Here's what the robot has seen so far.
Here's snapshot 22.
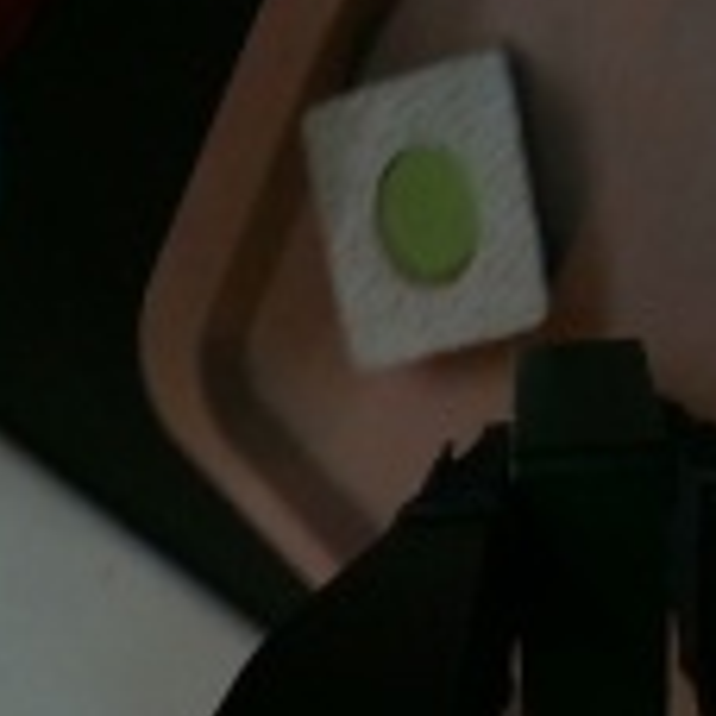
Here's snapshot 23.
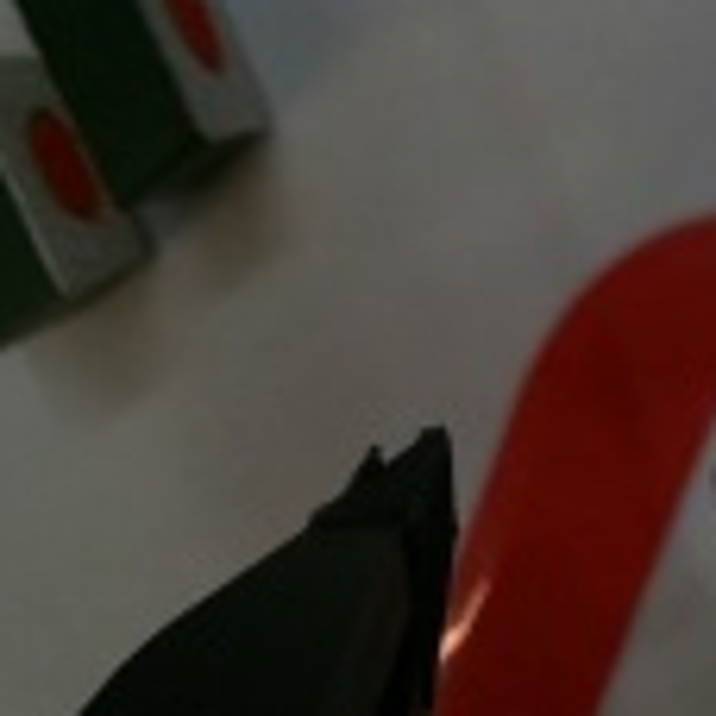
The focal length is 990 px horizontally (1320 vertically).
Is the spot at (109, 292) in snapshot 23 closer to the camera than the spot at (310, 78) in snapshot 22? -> Nope.
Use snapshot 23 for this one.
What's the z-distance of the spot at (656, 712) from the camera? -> 0.204 m.
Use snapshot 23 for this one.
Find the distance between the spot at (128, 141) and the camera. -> 0.177 m.
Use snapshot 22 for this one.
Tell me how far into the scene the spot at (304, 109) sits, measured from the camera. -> 0.189 m.
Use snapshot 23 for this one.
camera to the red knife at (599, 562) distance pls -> 0.200 m.
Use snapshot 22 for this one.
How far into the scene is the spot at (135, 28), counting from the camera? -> 0.201 m.
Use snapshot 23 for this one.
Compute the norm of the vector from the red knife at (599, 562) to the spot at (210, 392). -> 0.086 m.
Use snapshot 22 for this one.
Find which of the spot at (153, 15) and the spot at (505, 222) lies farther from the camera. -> The spot at (153, 15).
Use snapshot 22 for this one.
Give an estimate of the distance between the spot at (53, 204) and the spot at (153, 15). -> 0.036 m.
